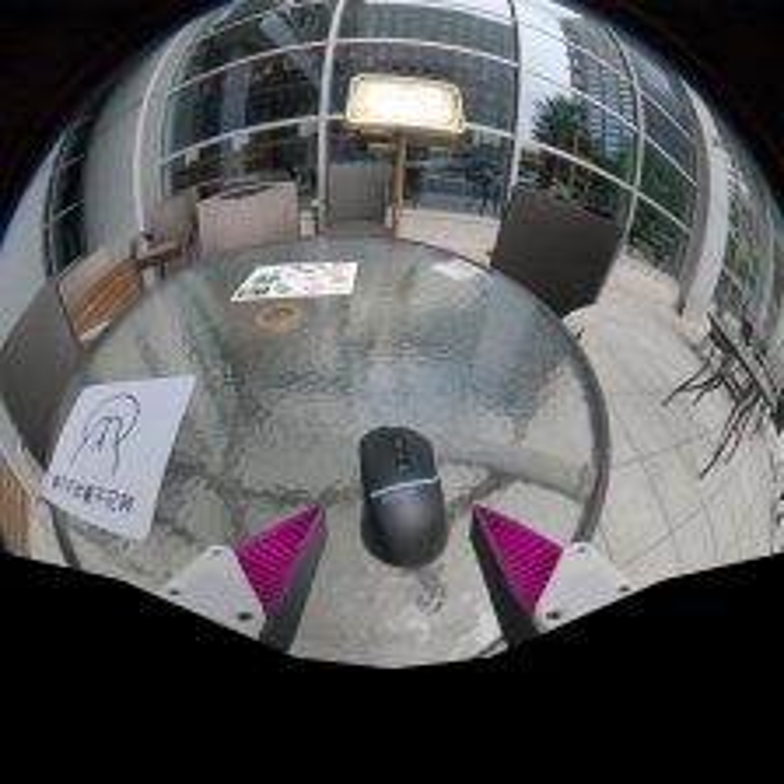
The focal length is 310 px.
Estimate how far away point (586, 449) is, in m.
0.269
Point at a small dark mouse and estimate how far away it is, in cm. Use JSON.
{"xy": [404, 516], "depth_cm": 18.3}
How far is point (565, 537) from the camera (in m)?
0.204
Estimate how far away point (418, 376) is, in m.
0.338
